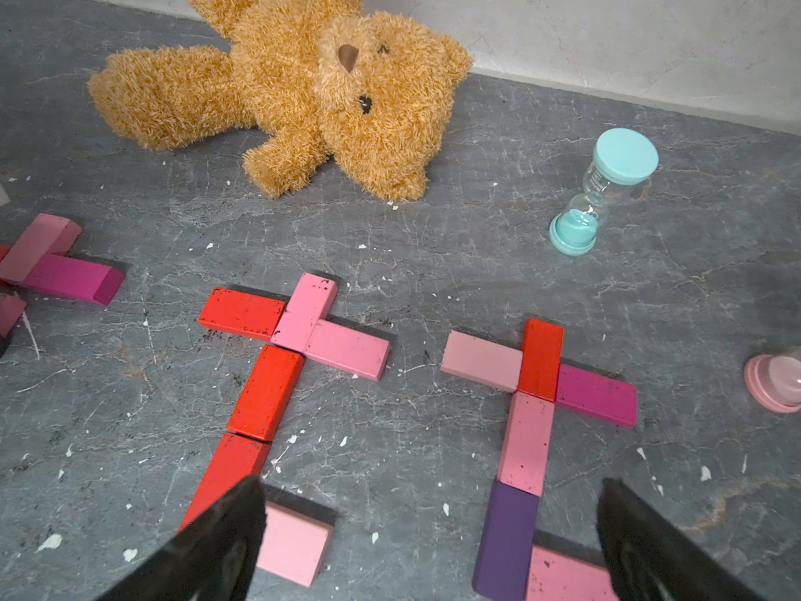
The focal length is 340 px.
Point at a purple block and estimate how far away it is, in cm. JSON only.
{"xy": [506, 535], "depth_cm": 21.7}
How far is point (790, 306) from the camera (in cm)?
30.8
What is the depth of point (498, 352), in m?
0.264
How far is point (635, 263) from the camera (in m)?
0.319
